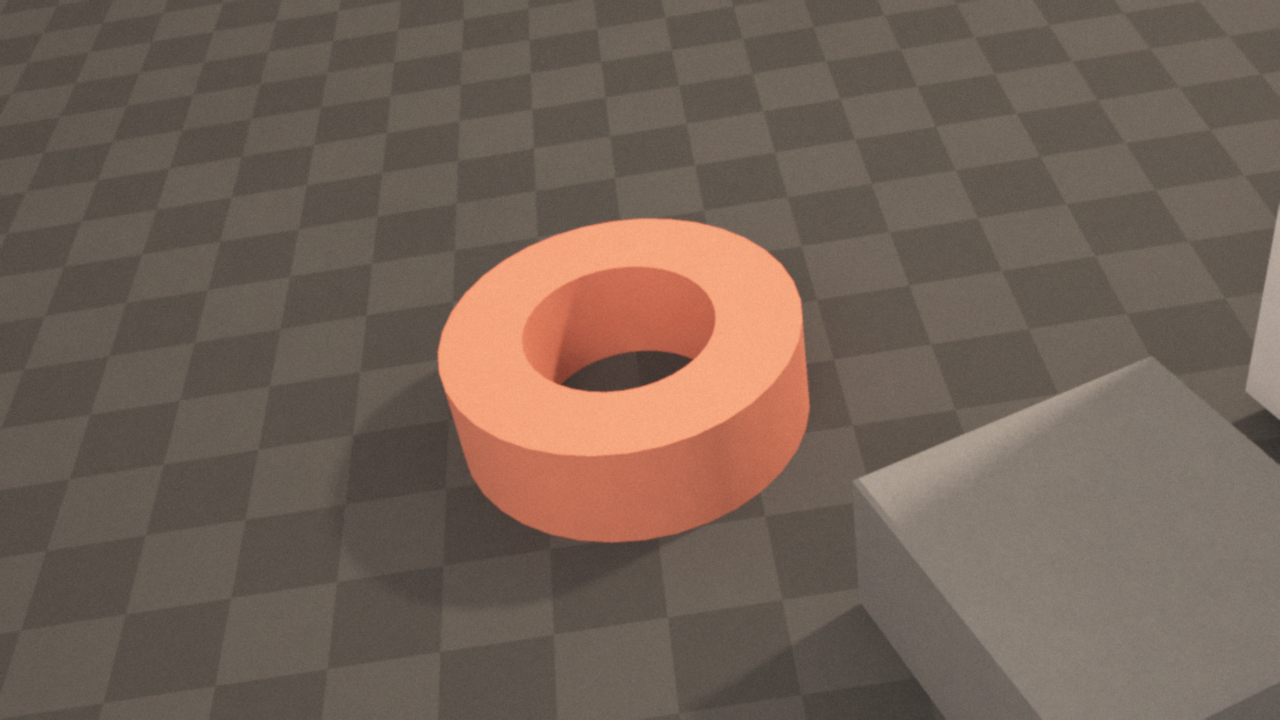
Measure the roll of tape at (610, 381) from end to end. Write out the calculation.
Physical size ≈ 5.7 cm
Edges: (447, 396), (805, 365)
Apparent size = sqrt((805 - 447)^2 + (396 - 365)^2) = 359 px
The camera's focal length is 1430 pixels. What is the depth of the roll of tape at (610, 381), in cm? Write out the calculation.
Distance from the camera = focal length * physical size / apparent size = 1430 * 5.7 / 359 = 22.7 cm
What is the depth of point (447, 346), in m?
0.235
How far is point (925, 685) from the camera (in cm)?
19.3
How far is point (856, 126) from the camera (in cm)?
30.4
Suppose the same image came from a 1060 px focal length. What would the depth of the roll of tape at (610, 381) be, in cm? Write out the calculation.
Distance from the camera = focal length * physical size / apparent size = 1060 * 5.7 / 359 = 16.8 cm
